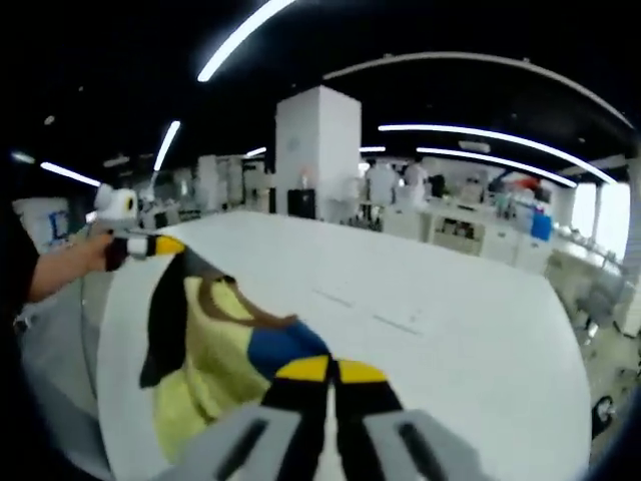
Verify: the surface at 452,123 has smaller depth from the camera than the surface at 336,295. no
distance camera the surface at 222,178 roughly 17.2 ft
Can you estimate how far the surface at 336,295 is from the surface at 452,123? roughly 16.3 ft
What's the camera depth reading for the surface at 253,254? roughly 2.5 ft
Which of the two, the surface at 445,149 or the surface at 298,159, is further from the camera? the surface at 445,149
